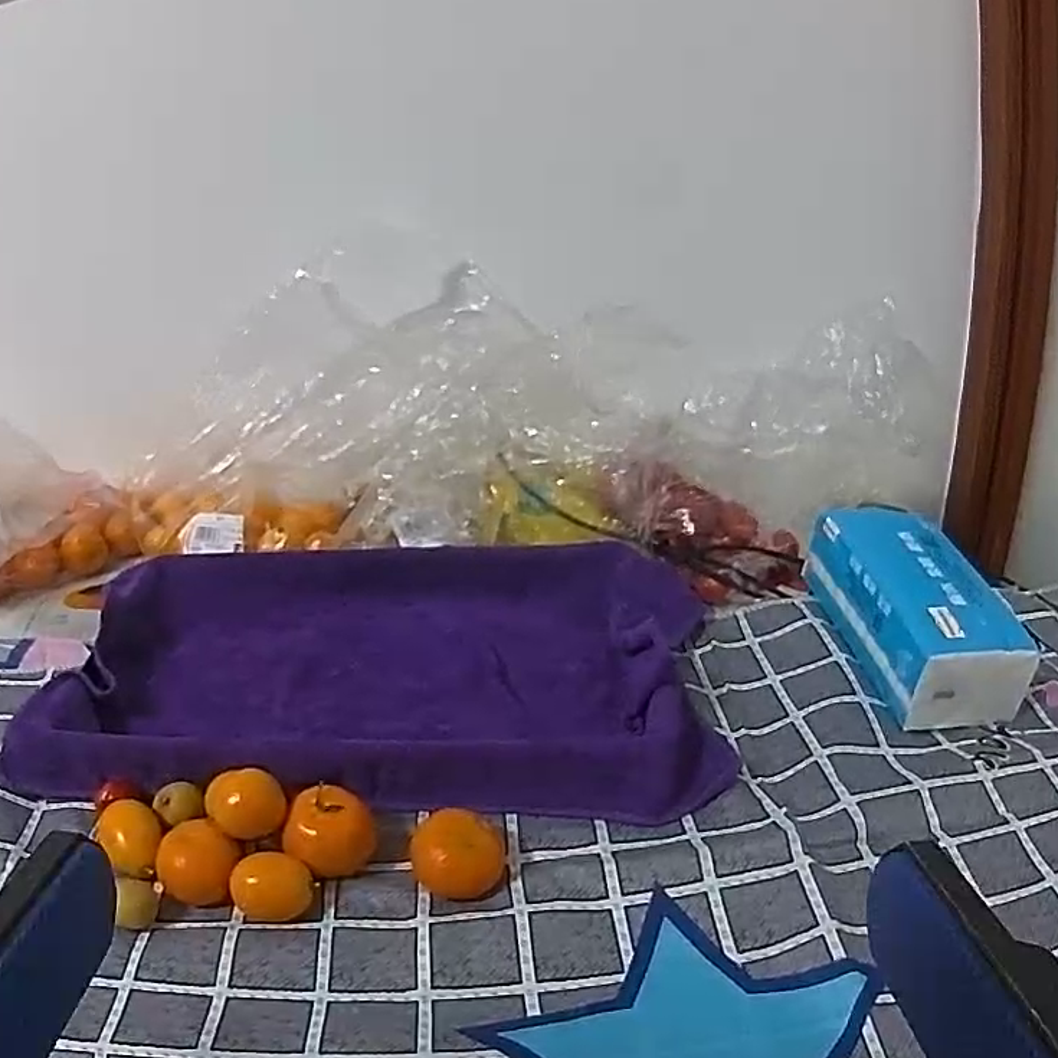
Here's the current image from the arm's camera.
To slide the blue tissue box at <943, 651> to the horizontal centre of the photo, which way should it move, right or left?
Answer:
Left.
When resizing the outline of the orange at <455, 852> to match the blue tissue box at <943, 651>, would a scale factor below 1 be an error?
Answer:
Yes.
